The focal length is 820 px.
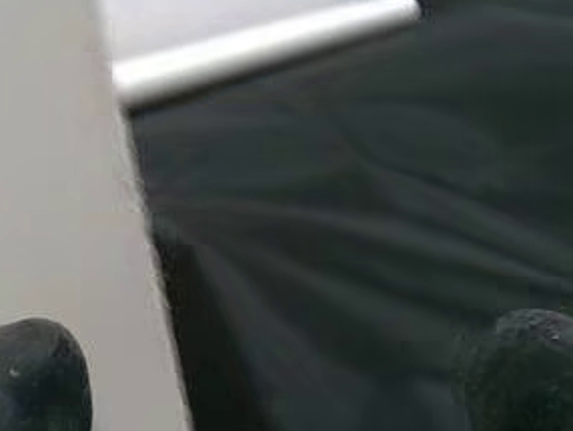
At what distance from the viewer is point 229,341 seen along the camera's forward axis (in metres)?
0.375

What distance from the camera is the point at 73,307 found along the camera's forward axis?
4.51 inches

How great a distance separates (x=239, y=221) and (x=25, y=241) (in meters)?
0.349

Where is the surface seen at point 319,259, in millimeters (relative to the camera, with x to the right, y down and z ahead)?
(16, 23, 420)

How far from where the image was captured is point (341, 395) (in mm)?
335

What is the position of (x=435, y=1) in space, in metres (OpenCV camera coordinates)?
(0.129, -0.187, 0.759)

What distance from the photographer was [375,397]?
333 mm

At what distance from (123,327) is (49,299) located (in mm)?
12

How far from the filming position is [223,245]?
1.448 ft

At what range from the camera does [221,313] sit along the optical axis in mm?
393

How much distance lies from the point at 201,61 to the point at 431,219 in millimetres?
255

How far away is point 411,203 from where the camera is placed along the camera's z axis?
0.455m

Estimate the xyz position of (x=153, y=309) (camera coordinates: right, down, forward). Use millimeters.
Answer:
(-20, 14, 120)

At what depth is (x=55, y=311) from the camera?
114 millimetres

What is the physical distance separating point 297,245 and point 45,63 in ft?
1.093

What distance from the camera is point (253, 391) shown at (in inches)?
13.51

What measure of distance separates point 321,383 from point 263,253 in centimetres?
10.5

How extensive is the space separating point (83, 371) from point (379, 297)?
11.88 inches
